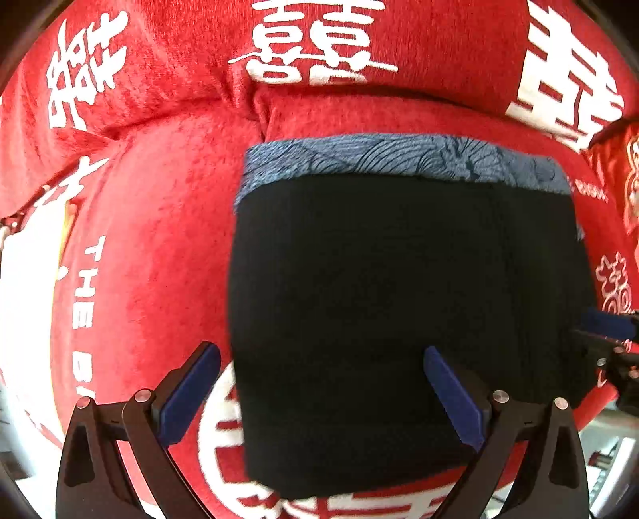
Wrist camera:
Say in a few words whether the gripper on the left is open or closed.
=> It's open.
Who is nearer to the camera, the spot at pixel (315, 356) or the red cushion located at (152, 248)?
=> the spot at pixel (315, 356)
I'm trying to tell which is farther from the camera, the folded pants located at (403, 319) or the spot at pixel (155, 301).
=> the spot at pixel (155, 301)
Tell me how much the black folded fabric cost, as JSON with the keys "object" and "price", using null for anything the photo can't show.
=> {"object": "black folded fabric", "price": null}
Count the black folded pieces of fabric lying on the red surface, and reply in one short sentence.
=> There is one black folded piece of fabric.
